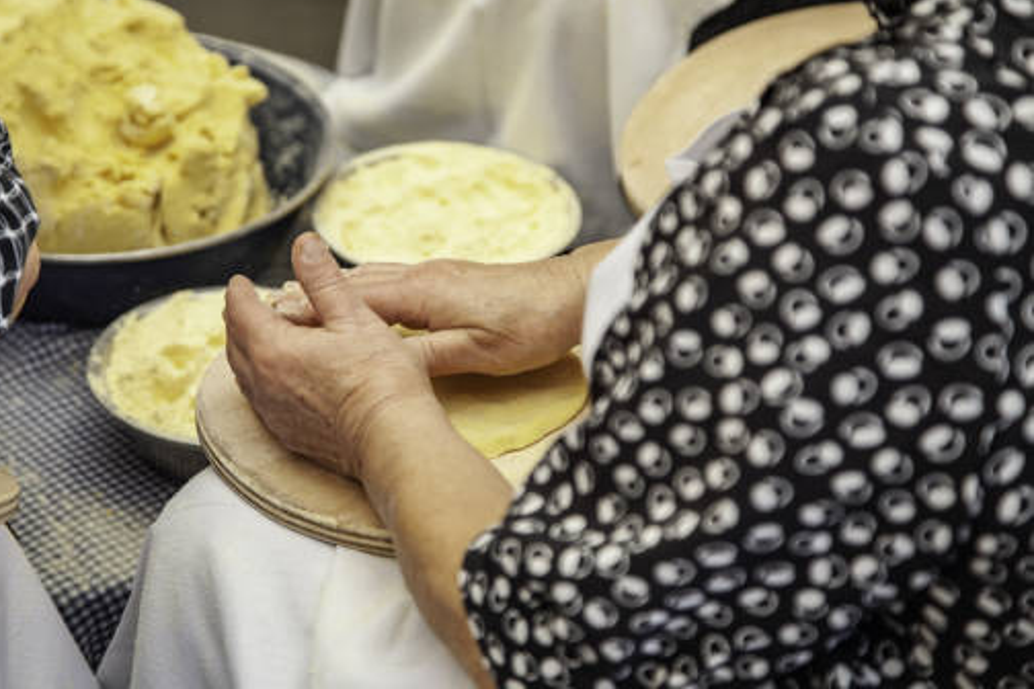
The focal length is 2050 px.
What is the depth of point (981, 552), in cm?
100.5
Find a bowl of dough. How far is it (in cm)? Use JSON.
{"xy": [120, 128], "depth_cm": 160.5}
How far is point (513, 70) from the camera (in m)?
1.734
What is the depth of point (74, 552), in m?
1.410
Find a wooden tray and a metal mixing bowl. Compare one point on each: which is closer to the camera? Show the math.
Wooden tray: at (300, 474), depth ≈ 119.4 cm
Metal mixing bowl: at (193, 259), depth ≈ 150.8 cm
Compare the depths: 119.4 < 150.8
Closer: wooden tray
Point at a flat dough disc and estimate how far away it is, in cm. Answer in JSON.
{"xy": [511, 404], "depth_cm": 123.9}
